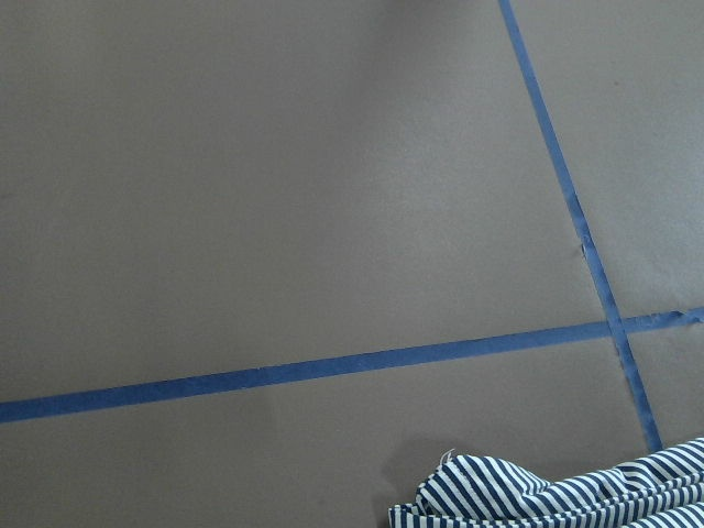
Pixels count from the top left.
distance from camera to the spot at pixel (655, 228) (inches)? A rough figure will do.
14

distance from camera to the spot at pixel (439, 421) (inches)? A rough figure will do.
11

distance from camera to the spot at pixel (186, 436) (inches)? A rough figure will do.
10

